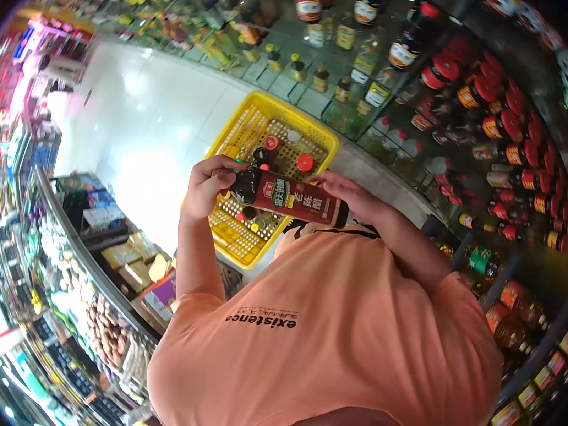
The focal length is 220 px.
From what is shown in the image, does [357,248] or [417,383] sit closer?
[417,383]

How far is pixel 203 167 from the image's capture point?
1.066ft

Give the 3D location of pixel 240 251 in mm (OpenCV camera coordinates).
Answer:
(-171, 151, 836)

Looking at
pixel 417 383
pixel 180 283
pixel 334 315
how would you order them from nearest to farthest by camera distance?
pixel 417 383, pixel 334 315, pixel 180 283

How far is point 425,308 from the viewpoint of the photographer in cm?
21.6

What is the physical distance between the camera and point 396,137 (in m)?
0.845

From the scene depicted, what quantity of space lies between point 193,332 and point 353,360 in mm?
204

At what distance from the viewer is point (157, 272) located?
1.441m

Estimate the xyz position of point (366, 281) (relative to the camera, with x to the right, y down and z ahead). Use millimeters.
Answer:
(124, 102, 300)

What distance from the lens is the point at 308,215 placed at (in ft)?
1.189

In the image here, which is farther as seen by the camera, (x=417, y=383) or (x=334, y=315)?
(x=334, y=315)

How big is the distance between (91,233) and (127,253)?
17.07 inches

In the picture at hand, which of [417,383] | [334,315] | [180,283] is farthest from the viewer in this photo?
[180,283]

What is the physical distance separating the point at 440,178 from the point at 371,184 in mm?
763

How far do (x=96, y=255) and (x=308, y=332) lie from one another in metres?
1.946

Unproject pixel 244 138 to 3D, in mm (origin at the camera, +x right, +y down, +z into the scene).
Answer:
(-171, -322, 893)

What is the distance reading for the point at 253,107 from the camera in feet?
2.475

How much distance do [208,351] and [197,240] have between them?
0.208 m

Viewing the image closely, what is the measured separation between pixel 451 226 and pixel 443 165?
53.4 cm

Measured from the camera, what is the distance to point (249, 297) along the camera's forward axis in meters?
0.286

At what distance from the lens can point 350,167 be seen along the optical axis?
1468mm

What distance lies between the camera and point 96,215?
154.6cm
